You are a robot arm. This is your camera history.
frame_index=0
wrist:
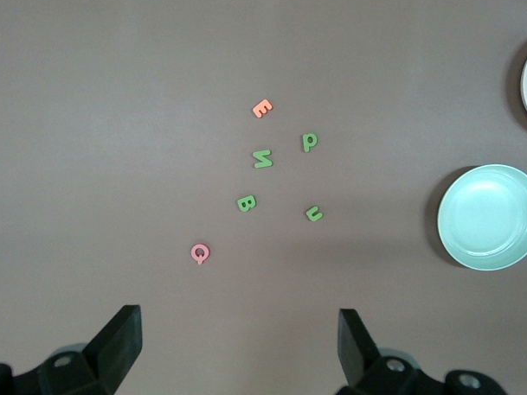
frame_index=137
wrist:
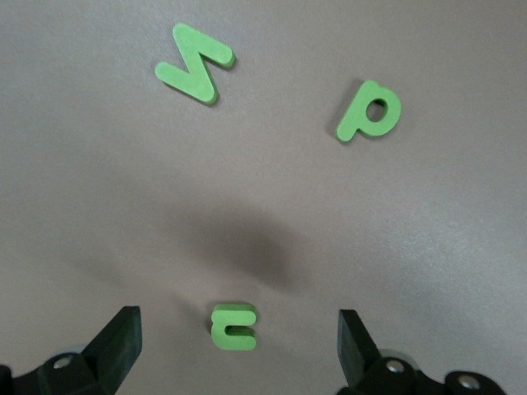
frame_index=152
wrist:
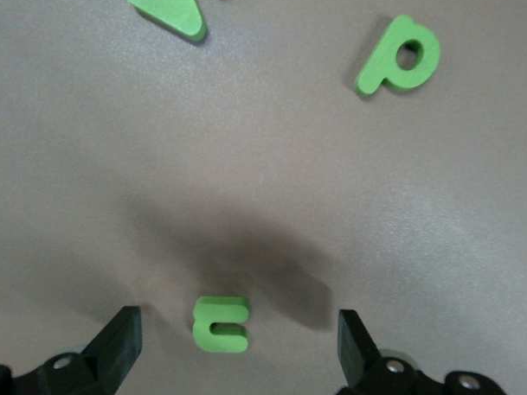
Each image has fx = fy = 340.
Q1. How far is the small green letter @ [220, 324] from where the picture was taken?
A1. about 15.4 cm

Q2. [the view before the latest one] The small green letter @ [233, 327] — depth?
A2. about 19.1 cm

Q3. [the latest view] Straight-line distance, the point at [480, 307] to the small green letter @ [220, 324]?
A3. about 12.3 cm

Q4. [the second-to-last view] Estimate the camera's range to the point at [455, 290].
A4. about 18.8 cm

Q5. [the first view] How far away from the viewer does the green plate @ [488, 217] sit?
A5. about 63.4 cm

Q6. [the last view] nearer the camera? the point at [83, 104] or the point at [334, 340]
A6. the point at [83, 104]

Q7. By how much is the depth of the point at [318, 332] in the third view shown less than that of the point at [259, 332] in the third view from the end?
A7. 50.1 cm

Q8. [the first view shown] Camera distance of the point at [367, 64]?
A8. about 60.9 cm

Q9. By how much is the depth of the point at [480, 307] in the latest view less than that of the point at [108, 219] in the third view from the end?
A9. 47.3 cm

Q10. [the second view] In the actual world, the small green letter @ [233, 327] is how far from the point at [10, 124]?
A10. about 16.5 cm

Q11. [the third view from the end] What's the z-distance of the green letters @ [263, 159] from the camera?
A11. about 62.2 cm

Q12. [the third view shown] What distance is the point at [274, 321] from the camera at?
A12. about 15.6 cm

